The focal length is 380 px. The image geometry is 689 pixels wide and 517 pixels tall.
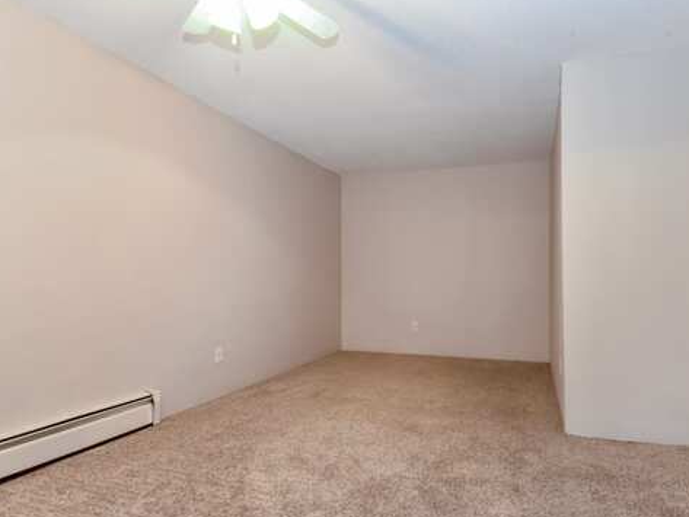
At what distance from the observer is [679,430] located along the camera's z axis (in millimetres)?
1913

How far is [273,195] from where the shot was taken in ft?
12.4

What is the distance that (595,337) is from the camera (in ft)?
6.92

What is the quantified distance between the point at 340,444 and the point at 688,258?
2.22 m

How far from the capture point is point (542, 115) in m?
2.96

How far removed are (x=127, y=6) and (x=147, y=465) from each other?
2.24 metres

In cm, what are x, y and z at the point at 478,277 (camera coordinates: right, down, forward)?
(159, 23, 433)

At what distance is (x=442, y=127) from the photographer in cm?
333

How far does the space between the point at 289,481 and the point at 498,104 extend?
111 inches

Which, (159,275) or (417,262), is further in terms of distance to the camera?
(417,262)

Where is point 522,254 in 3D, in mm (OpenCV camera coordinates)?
(2027, -45, 4115)

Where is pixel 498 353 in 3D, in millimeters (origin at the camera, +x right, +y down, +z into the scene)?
(1796, 1096, 4193)

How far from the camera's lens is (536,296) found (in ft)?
13.3

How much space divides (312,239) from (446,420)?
2546mm

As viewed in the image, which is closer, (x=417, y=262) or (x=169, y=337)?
(x=169, y=337)

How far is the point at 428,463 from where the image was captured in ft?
6.20

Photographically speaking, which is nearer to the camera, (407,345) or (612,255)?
(612,255)

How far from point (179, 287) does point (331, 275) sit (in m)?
2.18

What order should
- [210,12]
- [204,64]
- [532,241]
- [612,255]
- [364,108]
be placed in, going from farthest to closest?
[532,241] → [364,108] → [204,64] → [612,255] → [210,12]

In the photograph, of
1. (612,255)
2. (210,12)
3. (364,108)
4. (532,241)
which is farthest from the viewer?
(532,241)

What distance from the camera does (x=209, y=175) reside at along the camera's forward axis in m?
3.08

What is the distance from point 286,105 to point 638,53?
7.62ft

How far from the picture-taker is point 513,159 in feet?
13.5
